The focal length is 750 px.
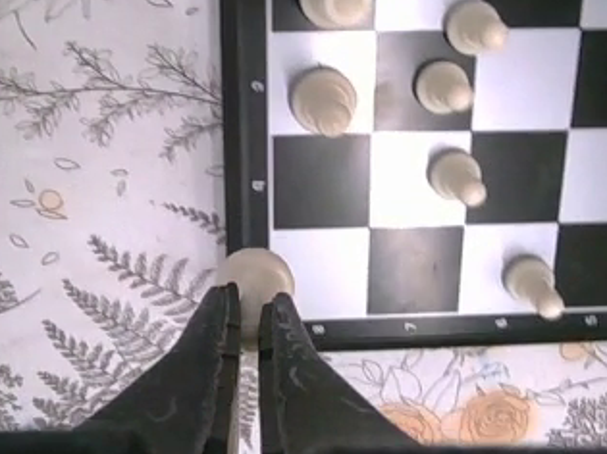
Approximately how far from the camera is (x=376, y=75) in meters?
0.232

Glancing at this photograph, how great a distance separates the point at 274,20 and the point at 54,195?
0.096 m

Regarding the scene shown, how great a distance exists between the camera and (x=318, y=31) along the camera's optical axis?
226mm

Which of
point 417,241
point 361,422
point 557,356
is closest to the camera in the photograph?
point 361,422

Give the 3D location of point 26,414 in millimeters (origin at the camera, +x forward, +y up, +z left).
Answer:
(280, -71, 105)

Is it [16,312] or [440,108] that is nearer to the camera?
[440,108]

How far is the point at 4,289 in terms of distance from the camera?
262 mm

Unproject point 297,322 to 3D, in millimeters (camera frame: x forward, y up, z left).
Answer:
(129, -16, 1)

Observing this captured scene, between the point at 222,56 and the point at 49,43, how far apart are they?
0.191ft

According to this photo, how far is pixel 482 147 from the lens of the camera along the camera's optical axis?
24.3 centimetres

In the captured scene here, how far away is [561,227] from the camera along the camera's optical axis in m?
0.255

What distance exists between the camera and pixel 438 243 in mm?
253

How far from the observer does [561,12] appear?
0.231 metres

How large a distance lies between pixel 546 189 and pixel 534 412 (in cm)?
9.8

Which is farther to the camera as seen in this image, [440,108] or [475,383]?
[475,383]

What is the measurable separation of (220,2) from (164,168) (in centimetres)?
6.1

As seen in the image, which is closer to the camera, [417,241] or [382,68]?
[382,68]

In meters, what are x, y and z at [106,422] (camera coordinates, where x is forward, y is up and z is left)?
(0.083, -0.022, 0.022)

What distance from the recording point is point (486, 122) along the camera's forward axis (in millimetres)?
240

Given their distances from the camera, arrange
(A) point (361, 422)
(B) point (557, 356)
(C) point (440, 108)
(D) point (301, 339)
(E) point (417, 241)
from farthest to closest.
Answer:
1. (B) point (557, 356)
2. (E) point (417, 241)
3. (C) point (440, 108)
4. (D) point (301, 339)
5. (A) point (361, 422)

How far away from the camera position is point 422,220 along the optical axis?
250 mm

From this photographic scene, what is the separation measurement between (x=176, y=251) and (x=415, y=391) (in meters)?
0.106

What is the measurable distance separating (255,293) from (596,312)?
0.506 feet
